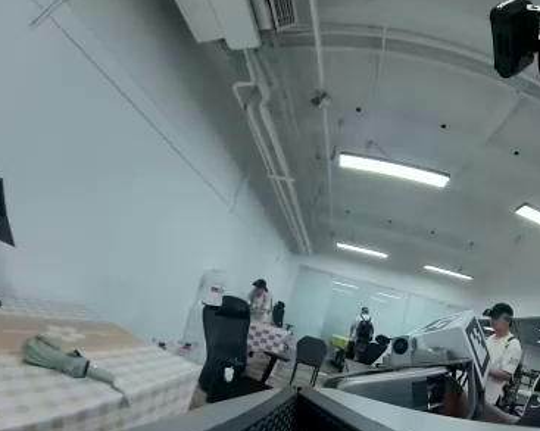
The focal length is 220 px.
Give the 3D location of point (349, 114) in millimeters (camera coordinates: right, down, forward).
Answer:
(976, -1348, 2779)

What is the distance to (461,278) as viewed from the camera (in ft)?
14.102

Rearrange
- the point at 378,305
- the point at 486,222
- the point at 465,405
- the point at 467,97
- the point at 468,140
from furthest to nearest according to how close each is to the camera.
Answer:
1. the point at 378,305
2. the point at 486,222
3. the point at 468,140
4. the point at 467,97
5. the point at 465,405

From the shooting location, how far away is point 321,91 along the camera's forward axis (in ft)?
6.044

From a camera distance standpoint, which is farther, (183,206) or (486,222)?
(486,222)

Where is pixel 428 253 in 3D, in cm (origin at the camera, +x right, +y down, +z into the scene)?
(401.0, 78.4, 477.4)

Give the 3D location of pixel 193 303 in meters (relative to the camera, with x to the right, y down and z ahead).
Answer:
(-0.904, 0.973, 2.374)

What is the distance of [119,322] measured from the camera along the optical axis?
1.507 meters

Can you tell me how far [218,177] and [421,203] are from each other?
353.0 cm

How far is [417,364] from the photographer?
15.1cm

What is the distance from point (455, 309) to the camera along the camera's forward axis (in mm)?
4000

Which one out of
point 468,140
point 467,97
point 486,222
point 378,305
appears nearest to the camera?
point 467,97

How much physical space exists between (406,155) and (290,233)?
2.870m

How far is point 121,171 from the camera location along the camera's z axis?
1.528 metres

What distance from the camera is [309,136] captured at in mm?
3424

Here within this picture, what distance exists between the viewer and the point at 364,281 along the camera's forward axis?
4.921m

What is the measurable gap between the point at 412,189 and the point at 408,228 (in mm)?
1483

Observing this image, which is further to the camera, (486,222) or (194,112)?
(486,222)

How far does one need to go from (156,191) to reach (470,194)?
14.078 feet

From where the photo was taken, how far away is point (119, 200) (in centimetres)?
153.9

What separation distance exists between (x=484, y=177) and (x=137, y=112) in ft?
13.554

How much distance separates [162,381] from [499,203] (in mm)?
4733

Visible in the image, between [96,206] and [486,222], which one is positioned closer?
[96,206]
